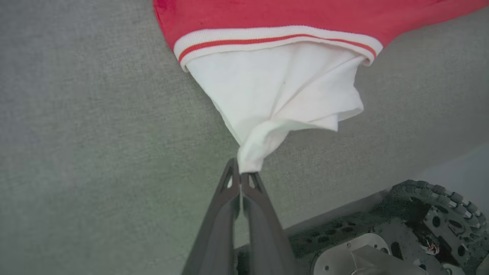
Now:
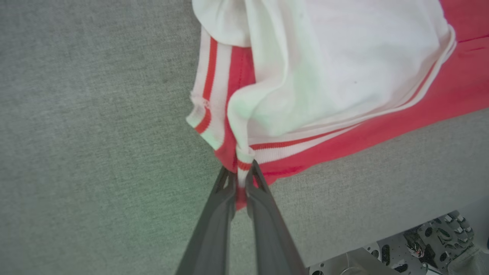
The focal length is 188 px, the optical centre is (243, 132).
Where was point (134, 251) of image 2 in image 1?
[124, 187]
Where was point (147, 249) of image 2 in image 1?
[136, 183]
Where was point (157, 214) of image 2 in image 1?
[144, 147]
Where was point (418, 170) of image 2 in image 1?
[366, 93]
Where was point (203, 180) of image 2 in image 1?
[181, 112]
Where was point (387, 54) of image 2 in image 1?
out of view
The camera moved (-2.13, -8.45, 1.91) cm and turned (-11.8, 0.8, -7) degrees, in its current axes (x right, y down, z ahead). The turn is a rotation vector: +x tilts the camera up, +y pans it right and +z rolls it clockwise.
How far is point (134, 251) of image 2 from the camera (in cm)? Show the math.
Same point in image 1: (124, 187)
Lens distortion: small
Without the rotation = (124, 187) rotated by (11.8, -0.8, 7) degrees = (121, 133)
Shift in y = 133 - 251 = -118 px
Pixels from centre = 133 - 132 = 1 px
Depth = (focal length * move down - pixels from centre * move ahead) / shift = (188 * (-8.45) - 1 * 1.91) / (-118) = (-1588.6 - 1.91) / (-118) = -1590.51 / (-118) = 13.5 cm
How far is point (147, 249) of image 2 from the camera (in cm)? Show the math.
Same point in image 1: (136, 183)
Lens distortion: small
Without the rotation = (136, 183) rotated by (11.8, -0.8, 7) degrees = (132, 130)
Shift in y = 130 - 249 = -119 px
Pixels from centre = 130 - 132 = -2 px
Depth = (focal length * move down - pixels from centre * move ahead) / shift = (188 * (-8.45) - (-2) * 1.91) / (-119) = (-1588.6 - (-3.82)) / (-119) = -1584.78 / (-119) = 13.3 cm
